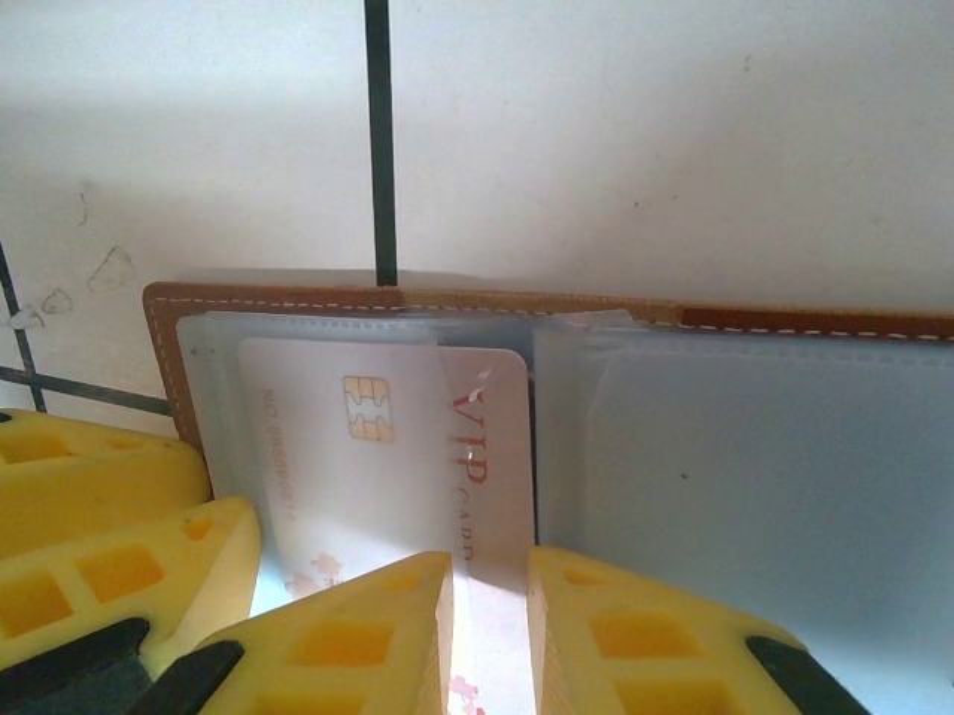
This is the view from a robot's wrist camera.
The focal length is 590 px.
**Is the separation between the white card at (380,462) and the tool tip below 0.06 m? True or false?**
true

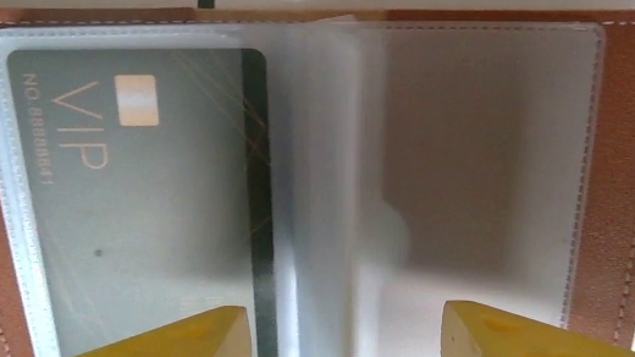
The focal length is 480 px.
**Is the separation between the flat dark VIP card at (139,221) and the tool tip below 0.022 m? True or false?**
false

